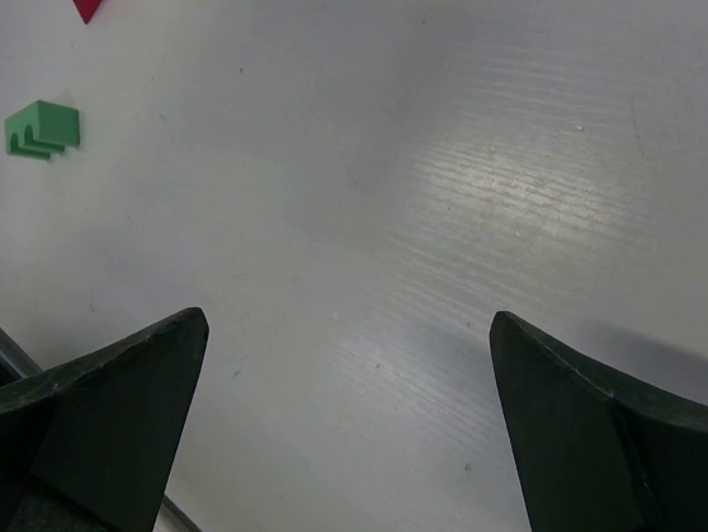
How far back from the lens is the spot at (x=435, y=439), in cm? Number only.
22.4
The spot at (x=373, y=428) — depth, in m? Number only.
0.242
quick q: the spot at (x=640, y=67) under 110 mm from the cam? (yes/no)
No.
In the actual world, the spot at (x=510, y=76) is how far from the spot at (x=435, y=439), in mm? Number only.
160
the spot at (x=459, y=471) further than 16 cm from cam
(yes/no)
Yes.
